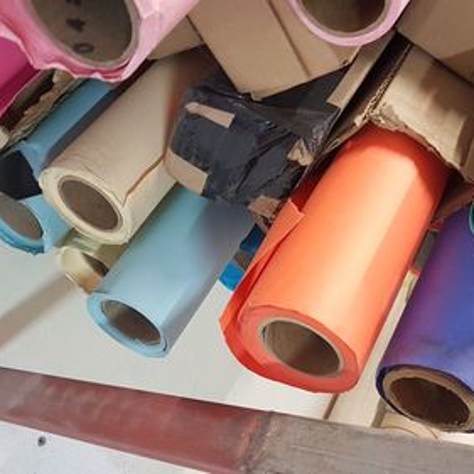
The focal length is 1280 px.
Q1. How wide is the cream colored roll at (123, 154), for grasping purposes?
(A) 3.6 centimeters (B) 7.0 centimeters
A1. (B)

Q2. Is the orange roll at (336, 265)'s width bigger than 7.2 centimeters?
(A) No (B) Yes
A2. (B)

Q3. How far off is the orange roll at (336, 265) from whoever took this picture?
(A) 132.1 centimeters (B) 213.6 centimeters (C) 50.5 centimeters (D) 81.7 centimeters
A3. (D)

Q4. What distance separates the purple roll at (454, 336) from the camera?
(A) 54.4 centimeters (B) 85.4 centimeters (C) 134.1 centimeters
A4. (B)

